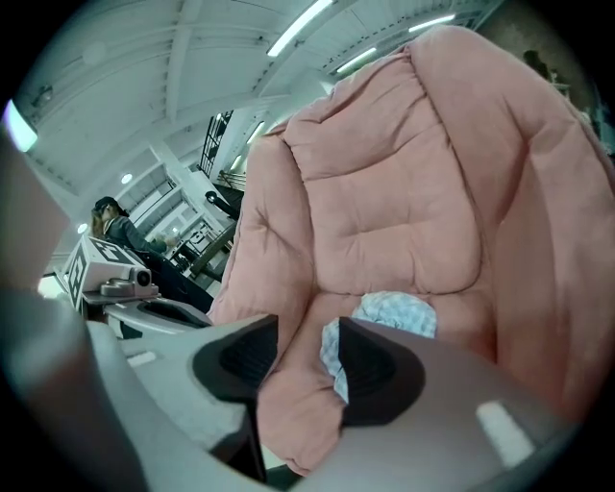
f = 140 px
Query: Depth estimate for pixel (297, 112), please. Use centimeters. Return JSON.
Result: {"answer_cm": 31.3}
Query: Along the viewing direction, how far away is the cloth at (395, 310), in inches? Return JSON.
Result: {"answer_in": 7.4}
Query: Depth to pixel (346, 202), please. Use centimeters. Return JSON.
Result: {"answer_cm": 31.7}
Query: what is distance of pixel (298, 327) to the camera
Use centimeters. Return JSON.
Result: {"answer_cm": 30.2}
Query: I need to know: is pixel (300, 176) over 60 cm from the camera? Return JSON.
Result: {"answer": false}
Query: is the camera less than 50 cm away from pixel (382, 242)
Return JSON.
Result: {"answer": true}
